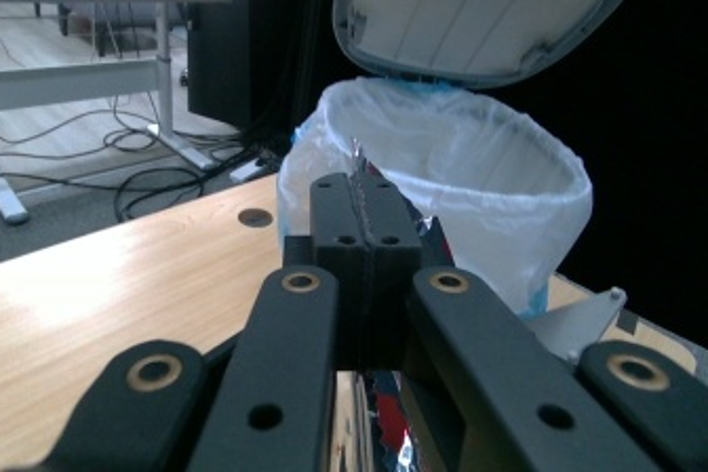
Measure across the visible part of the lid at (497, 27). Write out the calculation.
Actual size ~ 19.5 cm
Endpoints: (336, 27), (595, 27)
Size in pixels = 595 - 336 = 259 px
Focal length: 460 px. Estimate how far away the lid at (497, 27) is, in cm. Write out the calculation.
Depth = focal length * actual size / size in pixels = 460 * 19.5 / 259 = 34.6 cm
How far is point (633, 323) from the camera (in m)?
0.567
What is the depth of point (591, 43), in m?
1.056
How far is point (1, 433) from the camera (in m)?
0.346
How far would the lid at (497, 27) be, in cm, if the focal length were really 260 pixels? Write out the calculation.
Depth = focal length * actual size / size in pixels = 260 * 19.5 / 259 = 19.6 cm
